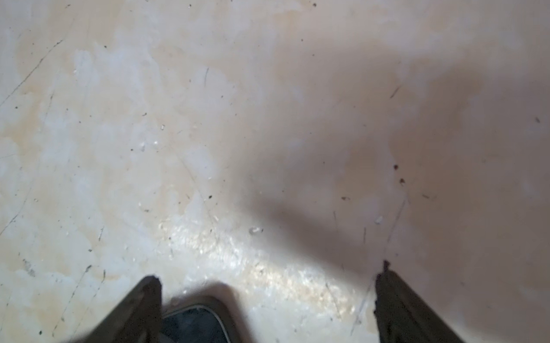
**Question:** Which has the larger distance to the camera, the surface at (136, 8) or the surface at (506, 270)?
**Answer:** the surface at (136, 8)

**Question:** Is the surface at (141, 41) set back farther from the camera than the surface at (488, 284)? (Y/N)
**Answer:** Y

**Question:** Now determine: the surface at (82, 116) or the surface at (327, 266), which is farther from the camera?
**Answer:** the surface at (82, 116)

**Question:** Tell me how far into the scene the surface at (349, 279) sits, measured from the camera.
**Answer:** about 12.7 centimeters

